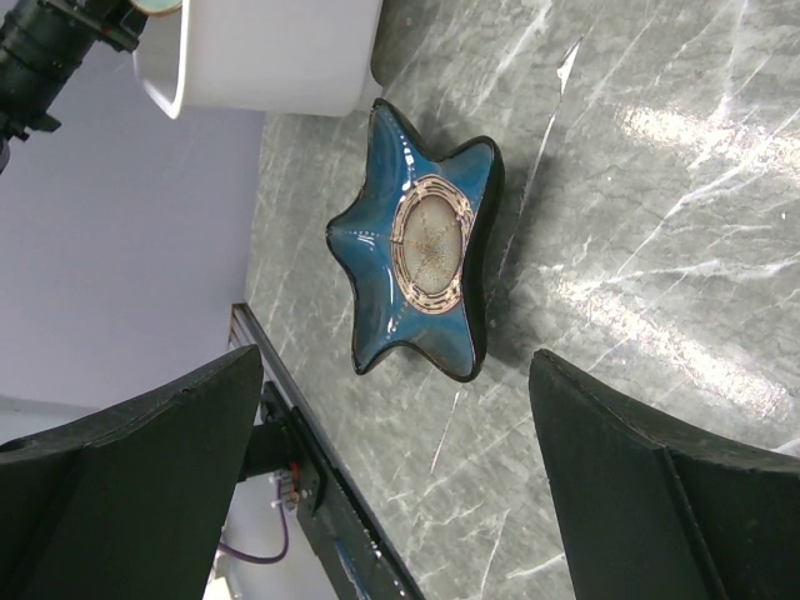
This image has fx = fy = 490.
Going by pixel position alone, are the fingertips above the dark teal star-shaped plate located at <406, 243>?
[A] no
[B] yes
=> [A] no
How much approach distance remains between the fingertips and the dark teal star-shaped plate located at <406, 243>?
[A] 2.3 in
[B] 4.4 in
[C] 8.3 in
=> [C] 8.3 in
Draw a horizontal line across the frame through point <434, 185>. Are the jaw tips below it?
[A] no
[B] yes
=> [B] yes
